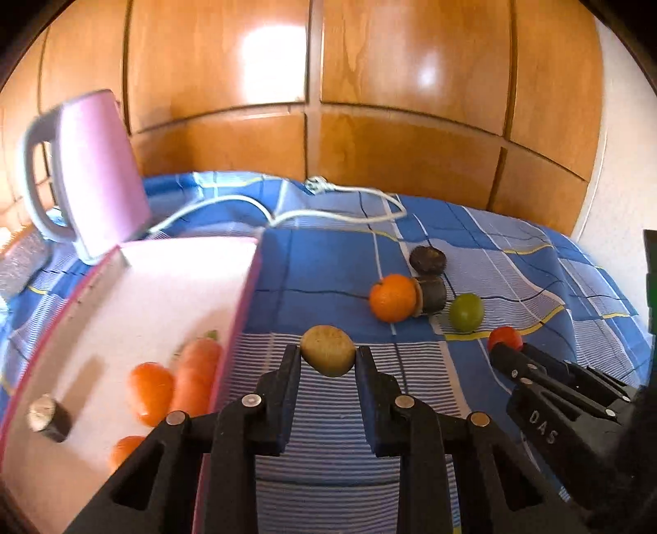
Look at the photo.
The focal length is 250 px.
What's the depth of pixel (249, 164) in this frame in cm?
~39.9cm

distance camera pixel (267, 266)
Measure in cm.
~24.2cm

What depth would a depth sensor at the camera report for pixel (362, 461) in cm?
~11.3cm

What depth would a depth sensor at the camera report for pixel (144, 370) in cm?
~11.1cm

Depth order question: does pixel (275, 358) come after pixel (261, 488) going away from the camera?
yes

